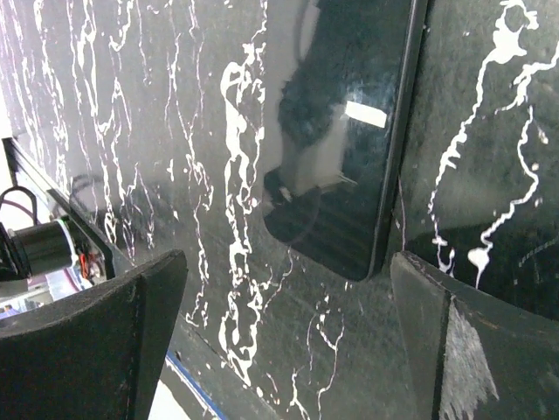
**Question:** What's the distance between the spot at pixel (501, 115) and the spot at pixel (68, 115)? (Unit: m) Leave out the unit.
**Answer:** 0.424

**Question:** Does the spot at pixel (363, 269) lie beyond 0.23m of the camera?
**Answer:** No.

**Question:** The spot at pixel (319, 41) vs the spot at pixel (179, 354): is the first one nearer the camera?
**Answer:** Yes.

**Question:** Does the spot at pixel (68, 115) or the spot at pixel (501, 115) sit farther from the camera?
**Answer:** spot at pixel (68, 115)

